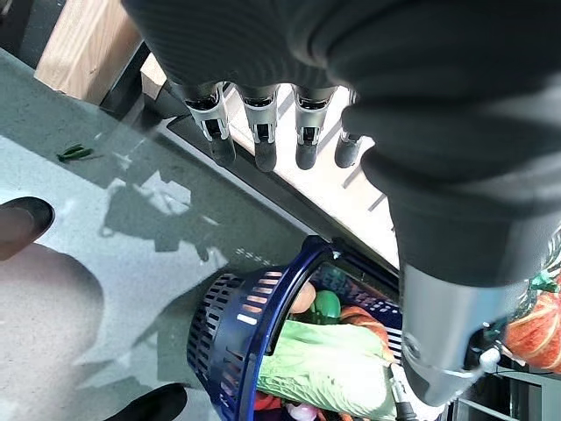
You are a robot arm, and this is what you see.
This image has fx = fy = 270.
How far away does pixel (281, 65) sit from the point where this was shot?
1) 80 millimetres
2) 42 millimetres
1
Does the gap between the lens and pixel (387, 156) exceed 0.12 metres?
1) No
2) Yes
1
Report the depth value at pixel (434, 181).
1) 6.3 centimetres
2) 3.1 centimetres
1
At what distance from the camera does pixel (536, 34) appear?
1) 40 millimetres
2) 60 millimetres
1
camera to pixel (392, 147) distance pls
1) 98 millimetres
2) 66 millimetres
2
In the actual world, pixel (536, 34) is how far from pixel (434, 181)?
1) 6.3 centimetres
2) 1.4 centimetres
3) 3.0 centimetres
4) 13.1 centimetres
3
